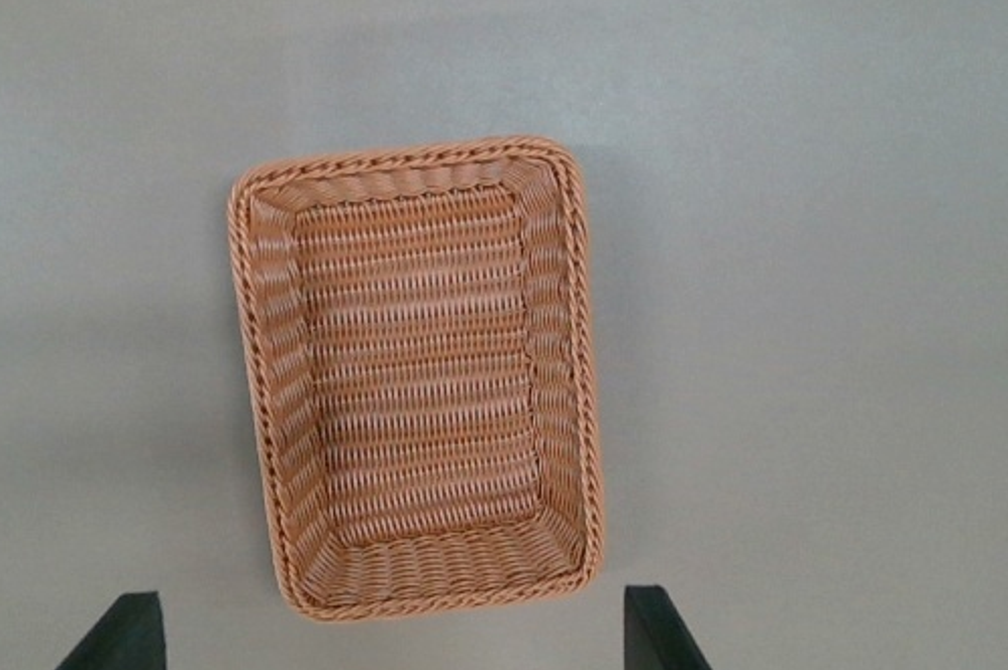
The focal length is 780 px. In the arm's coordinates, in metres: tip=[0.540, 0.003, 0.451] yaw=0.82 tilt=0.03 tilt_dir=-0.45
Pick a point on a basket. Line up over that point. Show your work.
Basket: pixel (413, 299)
Going straight down, the gripper lands at: (421, 309)
Gap right in the picture ≈ -0.006 m
Gap up in the picture ≈ 0.008 m
Picture right, in the arm's axes = (cos(yaw), sin(yaw)) = (cos(0.82), sin(0.82)) = (0.682, 0.731)
Picture up, in the arm's axes = (-sin(yaw), cos(yaw)) = (-0.731, 0.682)
Move = gap right × picture right + gap up × picture up = -0.006 × (0.682, 0.731) + 0.008 × (-0.731, 0.682) = (-0.010, 0.001) m
Target = tip + move = (0.540, 0.003) + (-0.010, 0.001) = (0.530, 0.004) m
Distance to move = √((-0.010)² + 0.001²) = 0.010 m
Lined up to begin with (within 0.02 m)? 0.010 < 0.02, so yes
